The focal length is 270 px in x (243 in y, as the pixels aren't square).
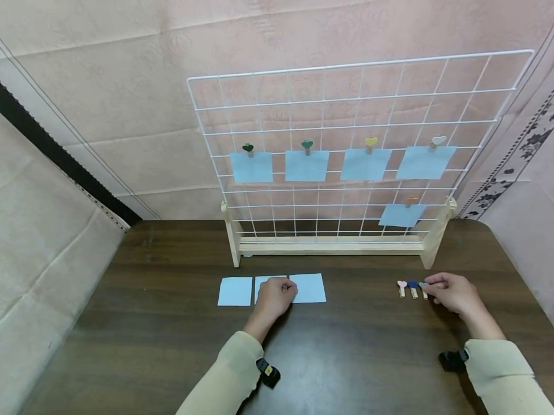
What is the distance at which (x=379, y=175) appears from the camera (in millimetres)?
512

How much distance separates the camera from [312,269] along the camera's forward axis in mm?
678

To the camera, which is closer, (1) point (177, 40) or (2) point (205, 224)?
(1) point (177, 40)

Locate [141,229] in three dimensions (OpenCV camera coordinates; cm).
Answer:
(-41.9, 7.5, 82.3)

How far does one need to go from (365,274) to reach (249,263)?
0.925 feet

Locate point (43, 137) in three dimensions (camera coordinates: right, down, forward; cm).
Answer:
(-47.6, -15.8, 52.8)

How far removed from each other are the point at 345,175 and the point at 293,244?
0.857 feet

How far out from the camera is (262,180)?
0.541 metres

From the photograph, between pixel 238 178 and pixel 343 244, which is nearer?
pixel 238 178

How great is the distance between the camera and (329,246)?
69.1cm

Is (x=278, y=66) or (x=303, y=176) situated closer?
(x=278, y=66)

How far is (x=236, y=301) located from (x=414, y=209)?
0.444 metres

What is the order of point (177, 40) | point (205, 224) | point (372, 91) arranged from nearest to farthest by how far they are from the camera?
point (177, 40)
point (372, 91)
point (205, 224)

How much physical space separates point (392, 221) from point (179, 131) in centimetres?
49.3

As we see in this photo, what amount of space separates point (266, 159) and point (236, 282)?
349 mm

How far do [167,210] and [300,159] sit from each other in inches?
18.95

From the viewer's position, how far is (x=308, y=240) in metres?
0.692

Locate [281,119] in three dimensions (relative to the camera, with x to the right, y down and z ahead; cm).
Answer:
(0.8, -18.8, 52.8)

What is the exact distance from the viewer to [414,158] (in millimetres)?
479

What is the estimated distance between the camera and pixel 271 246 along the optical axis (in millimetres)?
705

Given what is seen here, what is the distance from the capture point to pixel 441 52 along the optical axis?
44.1 centimetres

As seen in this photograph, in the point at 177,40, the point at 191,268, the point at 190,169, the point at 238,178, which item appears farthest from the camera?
the point at 191,268

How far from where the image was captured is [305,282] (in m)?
0.650
